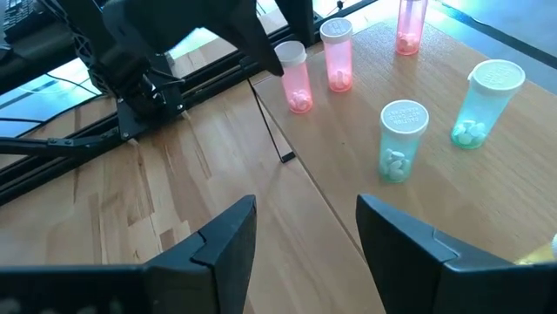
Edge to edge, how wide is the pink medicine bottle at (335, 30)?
2.2 centimetres.
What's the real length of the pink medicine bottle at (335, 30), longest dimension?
6.4 centimetres.
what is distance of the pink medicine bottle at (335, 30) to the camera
22.7 centimetres.
